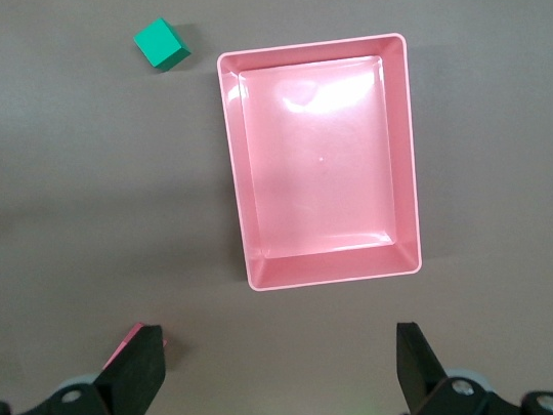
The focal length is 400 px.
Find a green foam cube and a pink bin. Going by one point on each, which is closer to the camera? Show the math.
Green foam cube: at (159, 40), depth ≈ 54.0 cm
Pink bin: at (318, 112), depth ≈ 60.6 cm
Comparison: 54.0 < 60.6
Closer: green foam cube
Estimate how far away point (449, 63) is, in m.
0.597
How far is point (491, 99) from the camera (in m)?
0.608
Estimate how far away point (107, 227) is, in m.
0.635
